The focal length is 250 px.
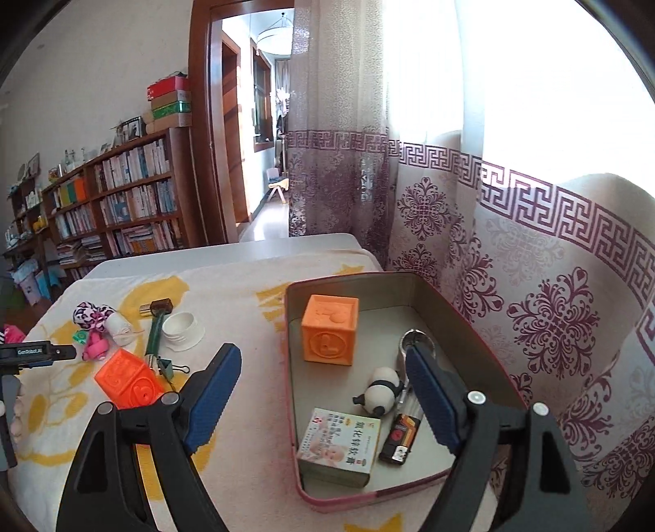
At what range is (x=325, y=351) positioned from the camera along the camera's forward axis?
0.834ft

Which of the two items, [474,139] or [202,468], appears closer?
[202,468]

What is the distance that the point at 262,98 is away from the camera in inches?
119.85

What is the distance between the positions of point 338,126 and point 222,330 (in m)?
0.47

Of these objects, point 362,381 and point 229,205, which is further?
point 229,205

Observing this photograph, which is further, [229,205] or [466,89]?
[229,205]

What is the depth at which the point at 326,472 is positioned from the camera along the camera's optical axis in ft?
0.44

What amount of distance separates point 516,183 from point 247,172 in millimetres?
2888

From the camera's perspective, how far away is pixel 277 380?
24.6 centimetres

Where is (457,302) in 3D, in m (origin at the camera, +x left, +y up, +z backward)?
(-0.176, -0.030, -0.294)

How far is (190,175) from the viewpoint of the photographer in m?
1.30

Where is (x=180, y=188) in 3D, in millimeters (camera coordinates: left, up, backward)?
(825, 528, -1227)

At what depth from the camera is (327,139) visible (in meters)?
0.50

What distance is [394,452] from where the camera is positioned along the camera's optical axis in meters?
0.16

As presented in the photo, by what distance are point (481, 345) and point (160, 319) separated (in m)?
0.41

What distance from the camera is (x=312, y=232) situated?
0.66 metres

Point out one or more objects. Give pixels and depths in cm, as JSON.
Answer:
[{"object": "box", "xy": [340, 446], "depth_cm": 13.9}]

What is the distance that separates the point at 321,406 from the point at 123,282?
1.688 ft
